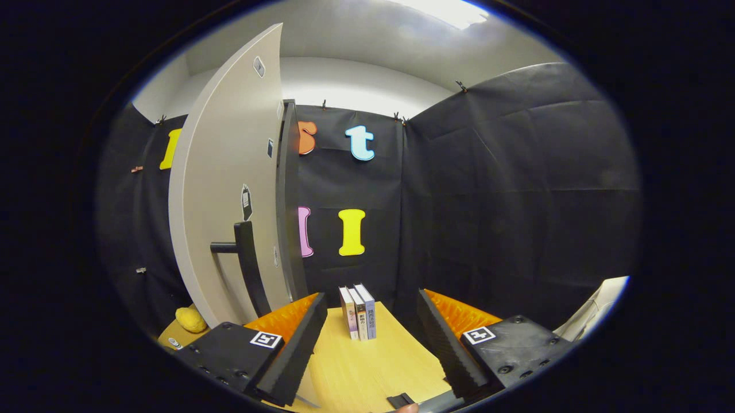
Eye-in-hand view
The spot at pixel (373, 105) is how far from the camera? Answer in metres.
Depth: 1.041 m.
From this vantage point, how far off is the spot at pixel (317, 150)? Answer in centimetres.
Roughly 89.4 cm from the viewpoint.
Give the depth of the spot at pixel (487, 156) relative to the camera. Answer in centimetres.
About 54.3 cm from the camera.
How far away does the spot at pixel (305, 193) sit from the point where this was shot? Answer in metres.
0.884 m or so.
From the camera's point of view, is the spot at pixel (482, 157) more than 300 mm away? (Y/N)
Y
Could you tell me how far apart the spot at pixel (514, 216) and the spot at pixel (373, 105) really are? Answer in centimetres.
109.6 cm
